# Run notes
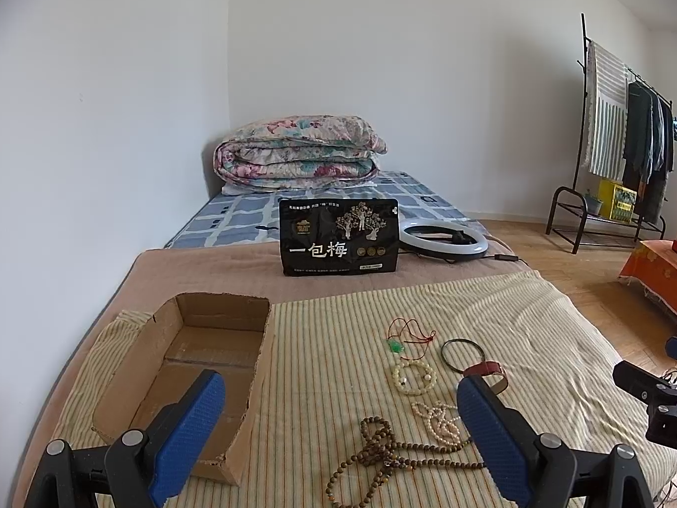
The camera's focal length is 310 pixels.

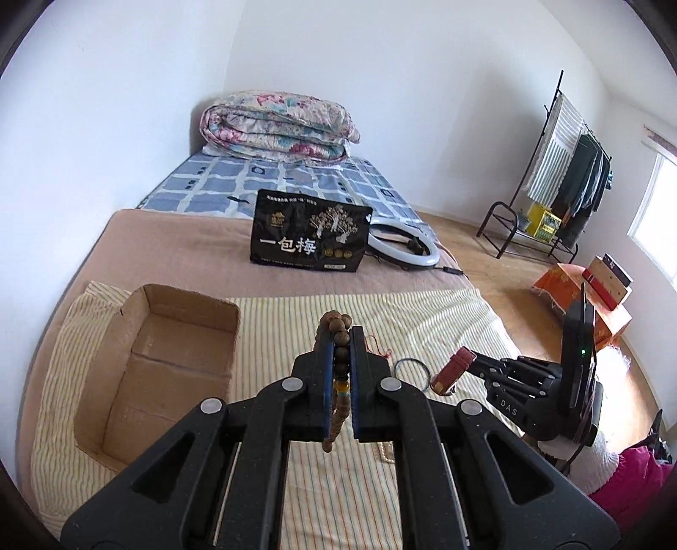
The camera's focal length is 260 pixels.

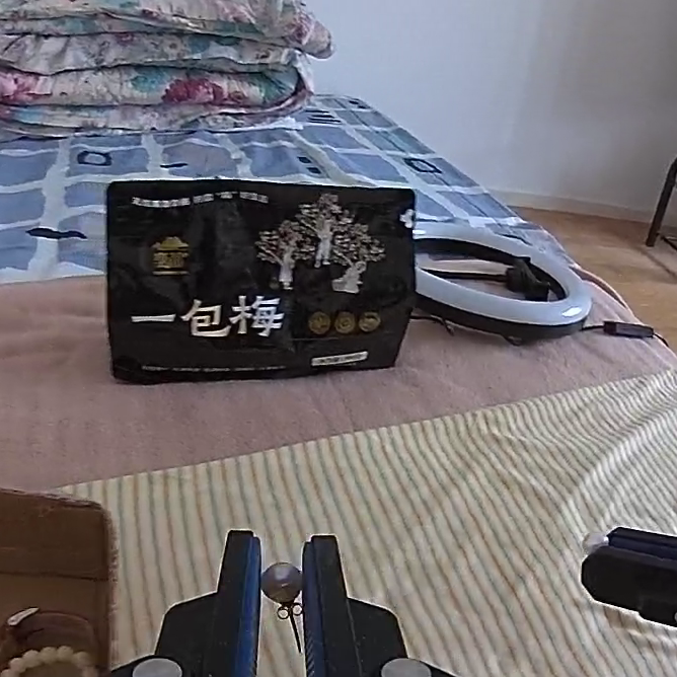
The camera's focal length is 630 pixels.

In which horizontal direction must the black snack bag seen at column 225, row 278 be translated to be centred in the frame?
Right
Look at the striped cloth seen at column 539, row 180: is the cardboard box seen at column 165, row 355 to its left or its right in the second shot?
Left
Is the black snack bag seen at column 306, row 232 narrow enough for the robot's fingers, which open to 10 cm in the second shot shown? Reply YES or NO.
NO
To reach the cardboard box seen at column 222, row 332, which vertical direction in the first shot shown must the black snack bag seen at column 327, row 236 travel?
Down
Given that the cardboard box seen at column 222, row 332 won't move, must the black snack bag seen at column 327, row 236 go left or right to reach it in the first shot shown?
Left
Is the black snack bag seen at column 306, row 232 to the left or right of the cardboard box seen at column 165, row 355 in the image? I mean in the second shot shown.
Right
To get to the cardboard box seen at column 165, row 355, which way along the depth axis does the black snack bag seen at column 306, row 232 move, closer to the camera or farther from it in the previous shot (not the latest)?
Closer
